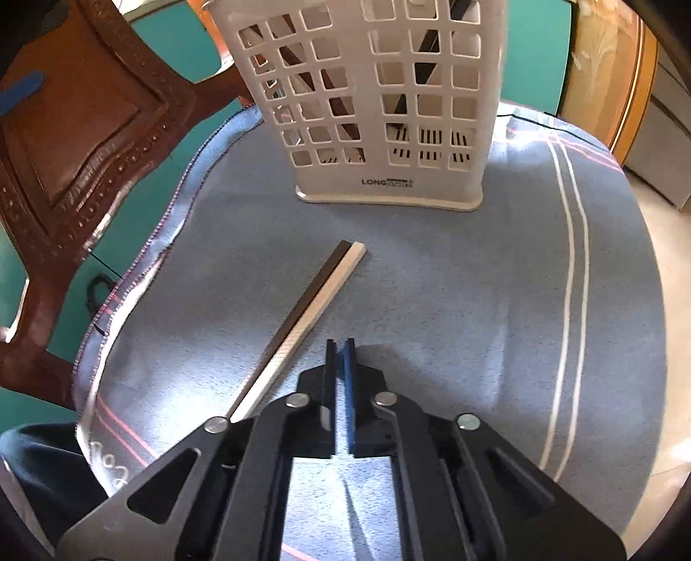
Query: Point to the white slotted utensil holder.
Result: (380, 104)
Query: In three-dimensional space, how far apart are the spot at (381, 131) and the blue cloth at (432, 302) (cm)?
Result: about 10.5cm
